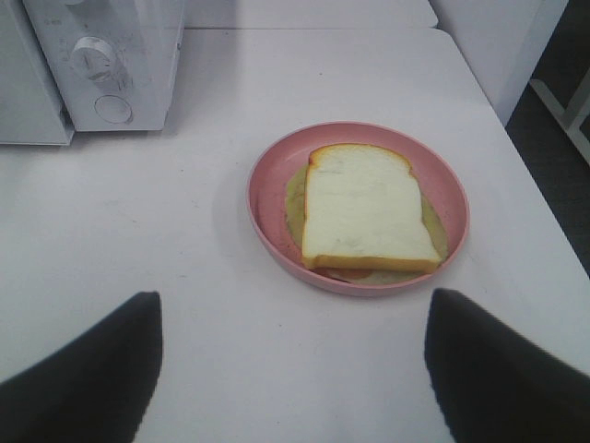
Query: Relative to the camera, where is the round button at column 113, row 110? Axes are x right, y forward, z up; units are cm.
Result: -18.8, 48.0, 9.7
